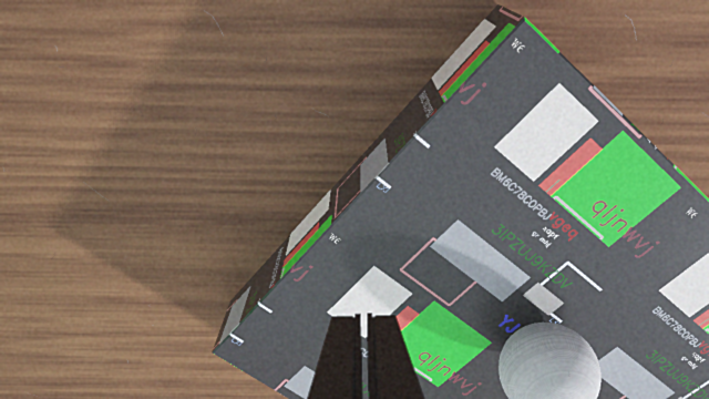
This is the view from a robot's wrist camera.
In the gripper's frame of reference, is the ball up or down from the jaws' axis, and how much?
down: 7.4 cm
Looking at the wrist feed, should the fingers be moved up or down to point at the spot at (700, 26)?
up
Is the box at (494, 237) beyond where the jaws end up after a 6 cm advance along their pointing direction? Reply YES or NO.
YES
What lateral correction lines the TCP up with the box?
right: 5.5 cm
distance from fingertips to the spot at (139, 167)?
18.1 cm
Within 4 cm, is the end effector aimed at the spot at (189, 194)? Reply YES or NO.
NO
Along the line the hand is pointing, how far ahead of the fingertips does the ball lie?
7.2 cm
